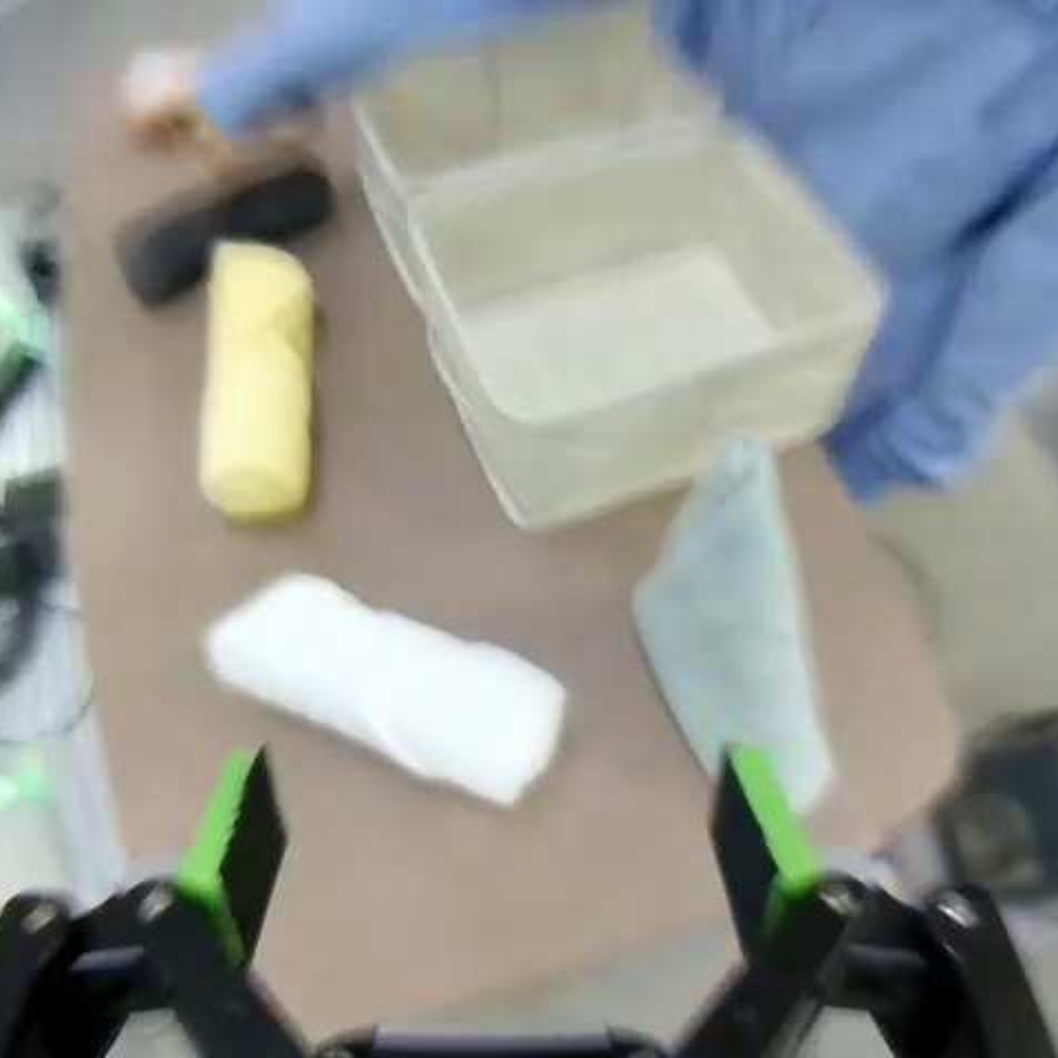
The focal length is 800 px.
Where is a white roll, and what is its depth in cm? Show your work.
Location: (466, 715)
Edge pixels: (219, 620), (555, 749)
Span in the image = √((555 − 219)² + (749 − 620)²) = 360 px
True span ≈ 22.6 cm
Depth = focal length × true span ÷ span in the image = 800 × 22.6 ÷ 360 = 50.2 cm
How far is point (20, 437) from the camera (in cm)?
82.7
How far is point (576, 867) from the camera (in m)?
0.494
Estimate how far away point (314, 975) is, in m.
0.477
